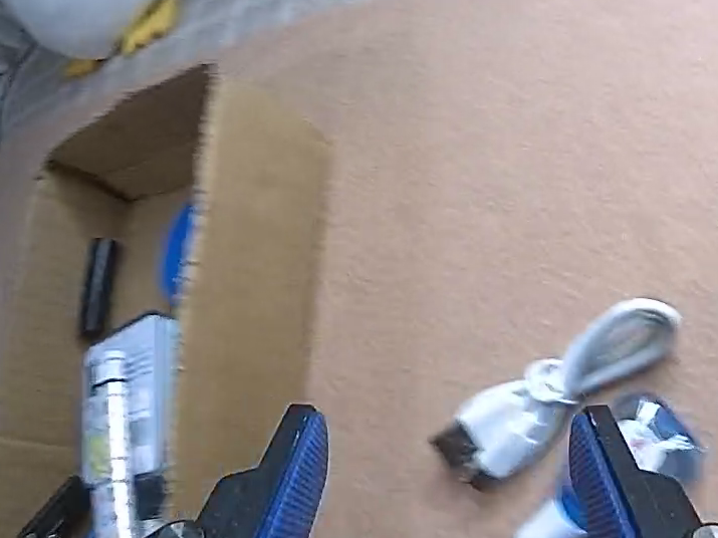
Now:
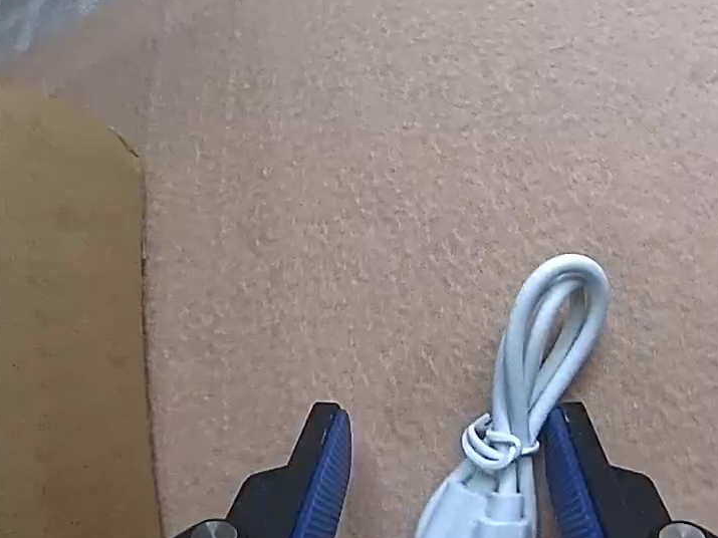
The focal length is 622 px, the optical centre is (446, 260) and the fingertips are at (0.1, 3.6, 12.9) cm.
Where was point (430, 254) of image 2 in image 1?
[530, 239]
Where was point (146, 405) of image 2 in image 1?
[307, 325]
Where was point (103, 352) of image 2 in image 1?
[280, 285]
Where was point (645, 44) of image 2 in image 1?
[703, 98]
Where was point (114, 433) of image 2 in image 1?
[280, 344]
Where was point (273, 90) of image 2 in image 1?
[430, 106]
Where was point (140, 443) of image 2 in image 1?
[298, 353]
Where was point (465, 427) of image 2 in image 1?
[534, 362]
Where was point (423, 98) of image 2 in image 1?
[539, 125]
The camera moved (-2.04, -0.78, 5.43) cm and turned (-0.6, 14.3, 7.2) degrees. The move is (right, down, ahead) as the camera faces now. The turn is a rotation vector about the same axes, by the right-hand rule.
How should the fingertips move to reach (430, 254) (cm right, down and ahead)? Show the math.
Match in image 1: (530, 239)
Lens distortion: small
With the camera's turn undone = (530, 239) rotated by (0.6, -14.3, -7.2) degrees = (371, 232)
Disparity in x = 371 - 430 = -59 px
Pixels from centre = 371 - 446 = -75 px
Depth = (focal length * move right - pixels from centre * move ahead) / disparity = (622 * (-2.04) - (-75) * 5.43) / (-59) = (-1268.88 - (-407.25)) / (-59) = -861.63 / (-59) = 14.6 cm
Right of the camera = (x - centre x) * depth / focal length = (430 - 446) * 14.6 / 622 = -0.4 cm
Down from the camera = (y - centre y) * depth / focal length = (254 - 260) * 14.6 / 622 = -0.1 cm
From the fingertips = (right, down, depth) - fingertips = (-0.4, -0.1, 14.6) - (0.1, 3.6, 12.9) = (-0.5, -3.7, 1.7) cm
Would the fingertips close on that exact spot? no
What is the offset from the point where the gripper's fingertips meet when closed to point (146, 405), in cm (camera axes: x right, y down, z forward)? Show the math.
Match in image 1: (307, 325)
Lens distortion: too large to triangulate
Depth by eye ≈ 15.1 cm
Right of the camera ≈ -8.1 cm
Down from the camera ≈ 3.9 cm
From the fingertips = (right, down, depth) - fingertips = (-8.1, 3.9, 15.1) - (0.1, 3.6, 12.9) = (-8.2, 0.3, 2.2) cm
Would the fingertips close on that exact spot? no
